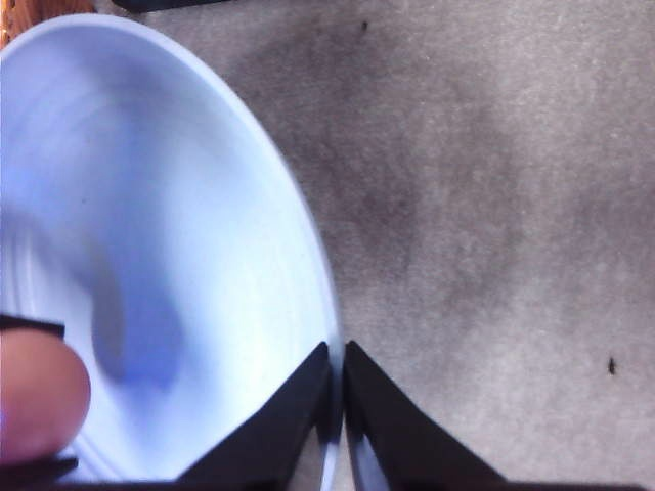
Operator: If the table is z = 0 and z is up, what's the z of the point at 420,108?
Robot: about 0.0 cm
